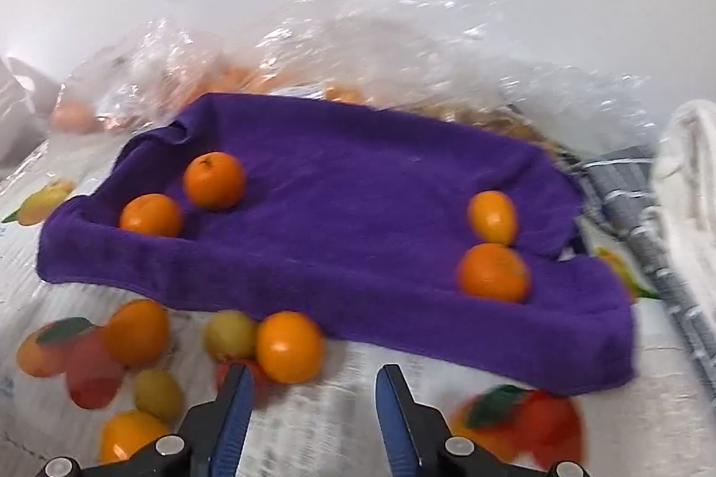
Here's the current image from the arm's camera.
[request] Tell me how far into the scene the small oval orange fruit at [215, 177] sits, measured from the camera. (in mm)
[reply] Its depth is about 235 mm.
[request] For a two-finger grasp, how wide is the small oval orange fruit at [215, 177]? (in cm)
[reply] Probably around 4 cm.
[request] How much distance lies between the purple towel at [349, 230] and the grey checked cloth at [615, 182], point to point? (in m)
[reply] Looks like 0.26 m.
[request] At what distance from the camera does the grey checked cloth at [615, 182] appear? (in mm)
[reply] Maybe 259 mm.
